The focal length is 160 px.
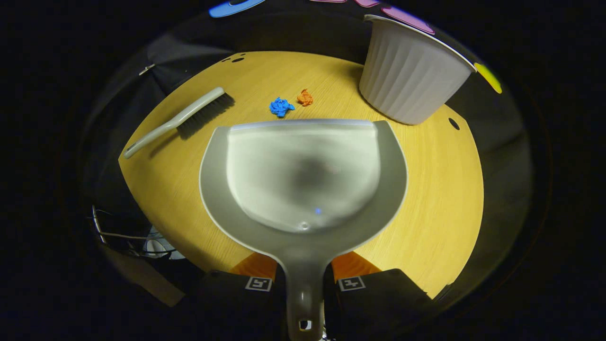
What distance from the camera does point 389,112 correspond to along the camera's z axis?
0.823 feet

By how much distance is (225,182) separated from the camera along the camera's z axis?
16.0 centimetres

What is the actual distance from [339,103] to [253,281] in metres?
0.34

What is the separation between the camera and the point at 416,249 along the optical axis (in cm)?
17.1

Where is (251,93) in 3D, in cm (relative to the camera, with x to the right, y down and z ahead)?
(-12.9, -22.4, 30.4)

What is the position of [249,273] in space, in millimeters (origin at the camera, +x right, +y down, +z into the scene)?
(-38, 78, 79)

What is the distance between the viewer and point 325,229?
0.15 metres

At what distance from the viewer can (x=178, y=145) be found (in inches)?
9.93

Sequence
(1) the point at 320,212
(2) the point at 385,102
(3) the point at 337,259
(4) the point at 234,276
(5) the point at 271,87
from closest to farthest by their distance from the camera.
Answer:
1. (4) the point at 234,276
2. (3) the point at 337,259
3. (1) the point at 320,212
4. (2) the point at 385,102
5. (5) the point at 271,87

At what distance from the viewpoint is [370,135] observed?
0.17m

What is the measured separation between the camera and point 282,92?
30.1cm

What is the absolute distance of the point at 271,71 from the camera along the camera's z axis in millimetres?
346

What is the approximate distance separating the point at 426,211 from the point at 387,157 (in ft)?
0.53

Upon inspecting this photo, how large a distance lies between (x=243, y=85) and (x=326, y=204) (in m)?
0.40

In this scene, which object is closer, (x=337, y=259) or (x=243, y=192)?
(x=337, y=259)

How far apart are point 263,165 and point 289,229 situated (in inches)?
3.46

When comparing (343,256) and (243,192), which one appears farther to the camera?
(243,192)

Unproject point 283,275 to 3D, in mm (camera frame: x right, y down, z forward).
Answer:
(-14, 78, 81)

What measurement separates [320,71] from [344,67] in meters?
0.10

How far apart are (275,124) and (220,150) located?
0.251ft

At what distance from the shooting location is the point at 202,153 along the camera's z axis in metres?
0.24

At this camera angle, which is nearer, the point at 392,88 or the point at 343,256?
the point at 343,256

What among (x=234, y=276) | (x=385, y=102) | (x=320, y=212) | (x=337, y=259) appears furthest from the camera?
(x=385, y=102)
